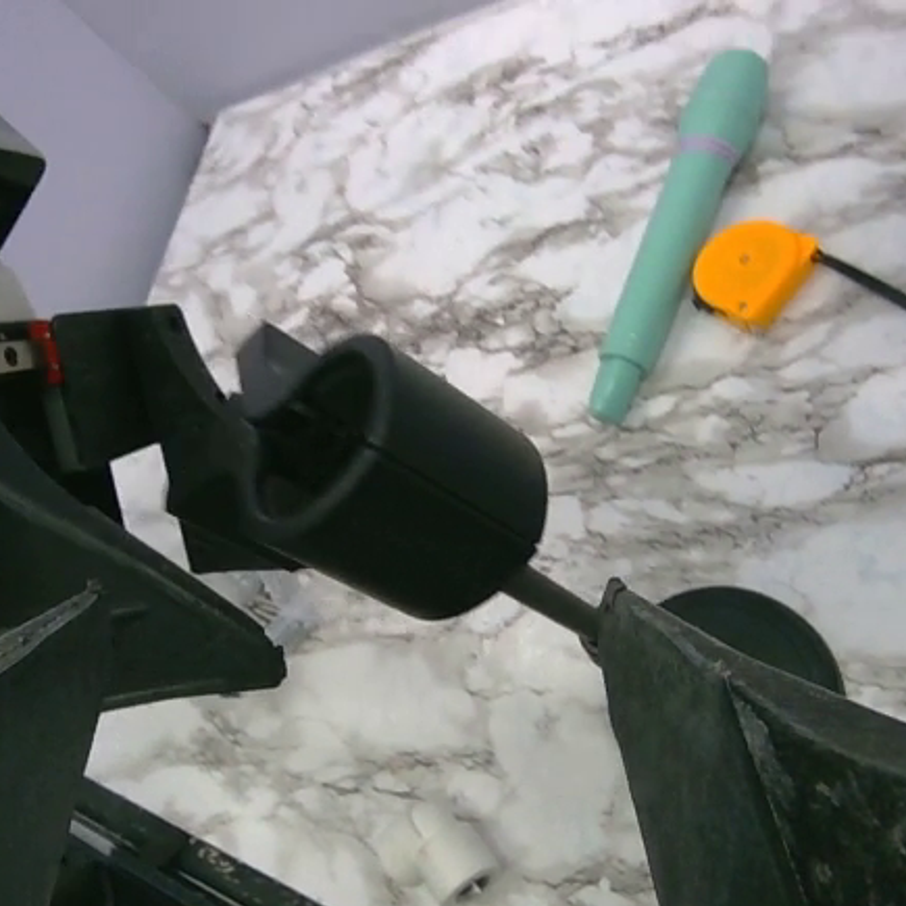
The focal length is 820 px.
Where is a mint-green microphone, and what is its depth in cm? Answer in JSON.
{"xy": [721, 115], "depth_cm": 47.0}
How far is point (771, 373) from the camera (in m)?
0.443
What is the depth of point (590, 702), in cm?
44.1
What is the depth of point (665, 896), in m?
0.118
